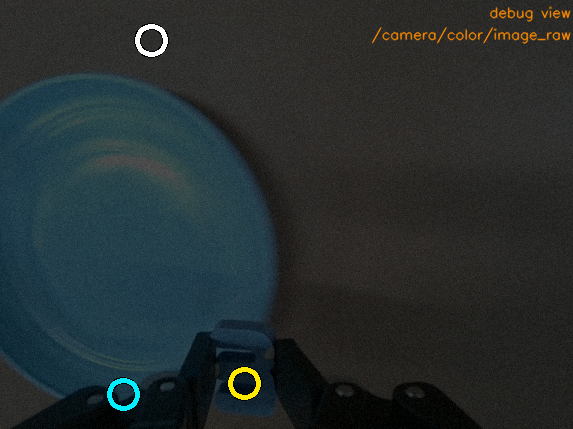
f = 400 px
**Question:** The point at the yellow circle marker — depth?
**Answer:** About 150 mm

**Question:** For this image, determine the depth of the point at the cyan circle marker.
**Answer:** About 242 mm

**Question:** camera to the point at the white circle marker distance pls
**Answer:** About 222 mm

